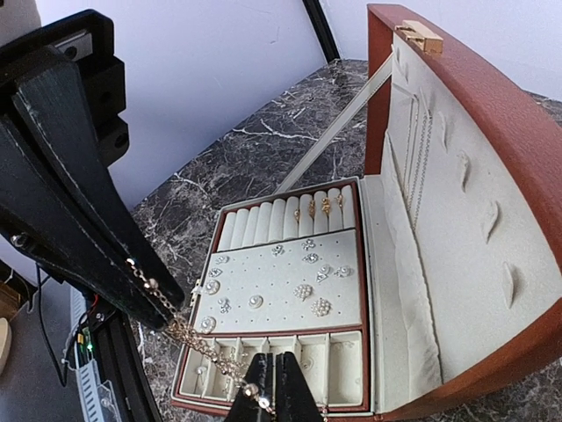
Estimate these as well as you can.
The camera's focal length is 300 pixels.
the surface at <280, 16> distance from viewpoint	64.8 centimeters
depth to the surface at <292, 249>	27.0 centimeters
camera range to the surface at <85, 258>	6.1 centimeters
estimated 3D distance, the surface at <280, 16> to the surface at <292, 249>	64.6 centimeters
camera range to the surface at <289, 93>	66.9 centimeters
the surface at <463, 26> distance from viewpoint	40.3 centimeters
